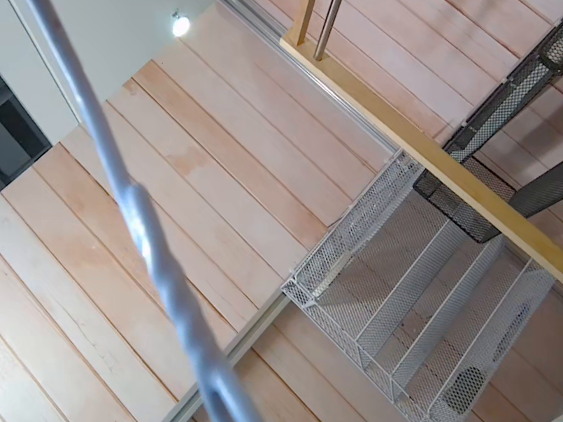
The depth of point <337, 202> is 90 cm.
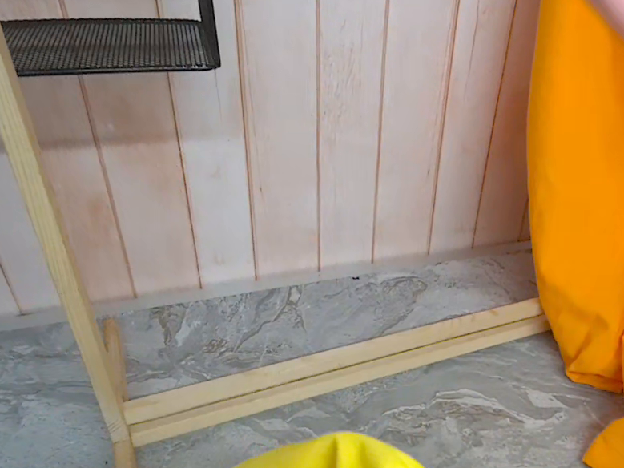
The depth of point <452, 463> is 41 cm.
